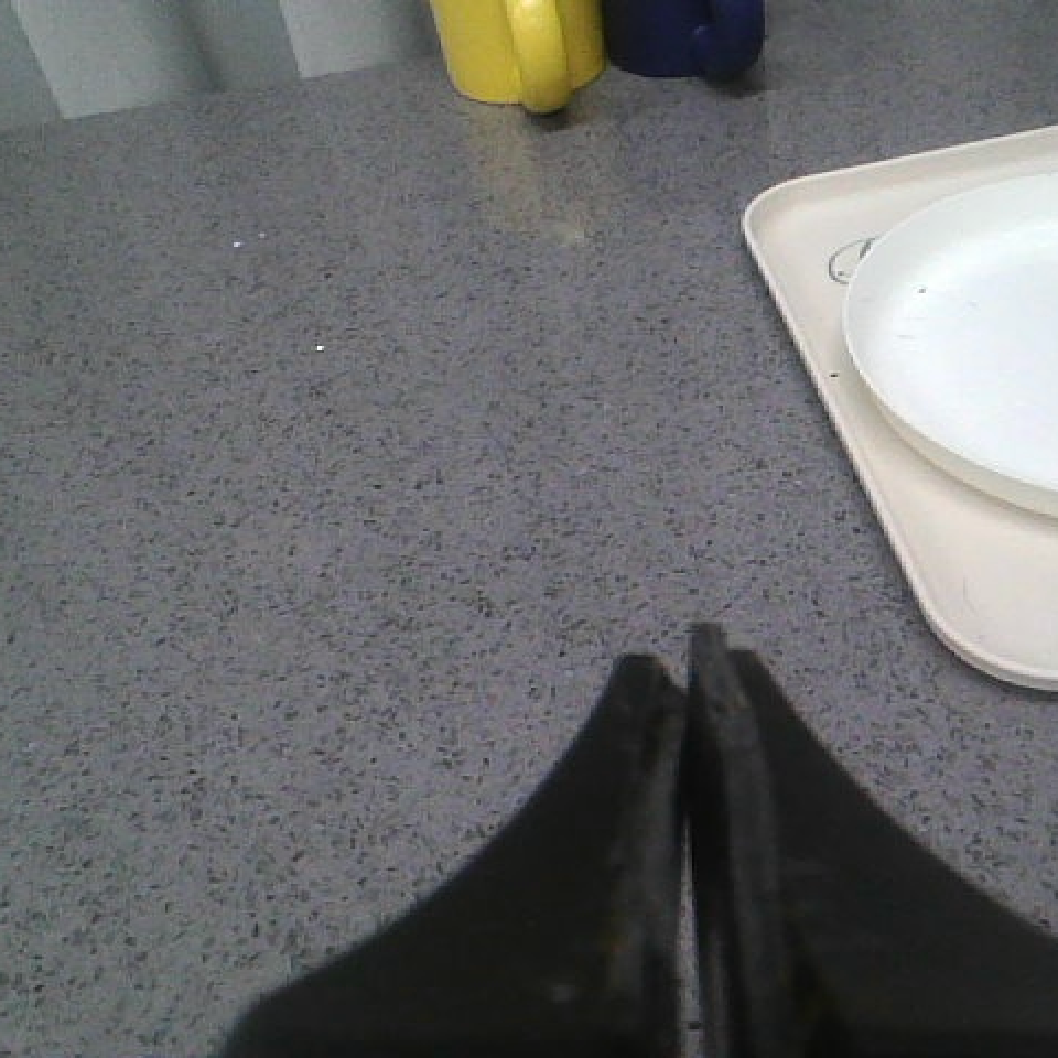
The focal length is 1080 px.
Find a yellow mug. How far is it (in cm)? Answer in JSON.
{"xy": [527, 54], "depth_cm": 52.1}
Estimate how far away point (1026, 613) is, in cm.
29.5
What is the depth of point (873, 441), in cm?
35.1
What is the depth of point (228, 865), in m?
0.266
